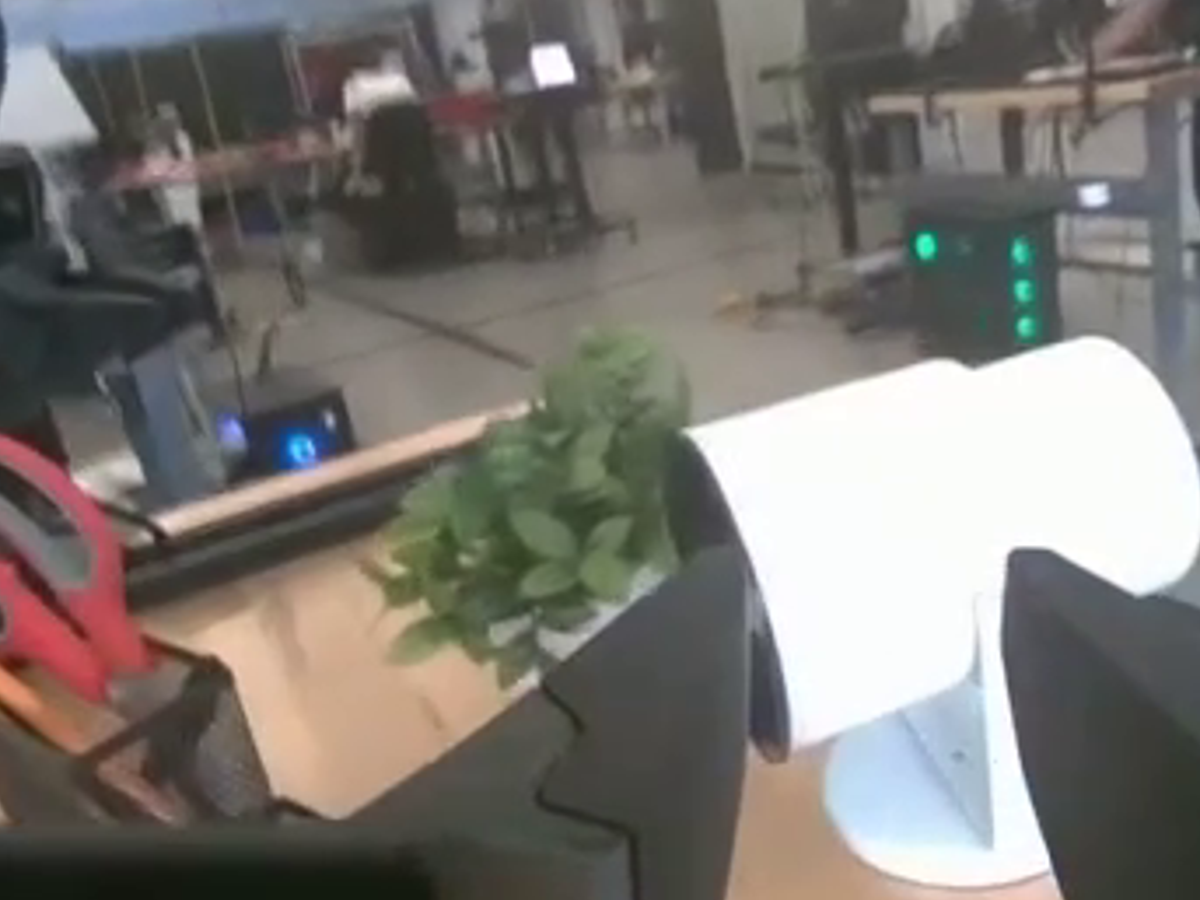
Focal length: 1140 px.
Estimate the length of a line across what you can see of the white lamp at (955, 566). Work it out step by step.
Real span: about 16.9 cm
Endpoints: (901, 373), (1042, 872)
Apparent span = sqrt((1042 - 901)^2 + (872 - 373)^2) = 519 px
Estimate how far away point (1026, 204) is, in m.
3.623
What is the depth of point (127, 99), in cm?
413.3
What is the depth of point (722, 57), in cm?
472.9
